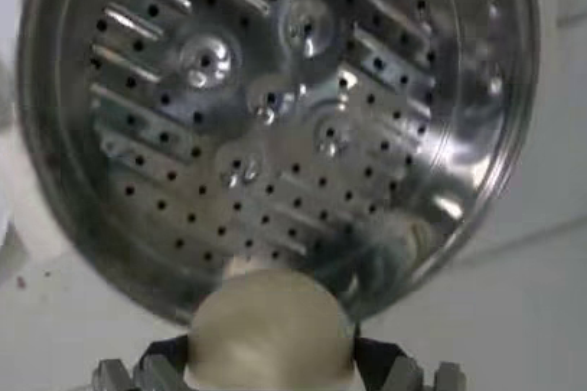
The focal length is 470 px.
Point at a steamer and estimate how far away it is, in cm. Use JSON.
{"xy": [274, 113], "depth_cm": 33.5}
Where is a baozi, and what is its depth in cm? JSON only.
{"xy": [266, 332], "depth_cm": 21.8}
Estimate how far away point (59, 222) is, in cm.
26.7
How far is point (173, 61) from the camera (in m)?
0.31
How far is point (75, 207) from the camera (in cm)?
28.9
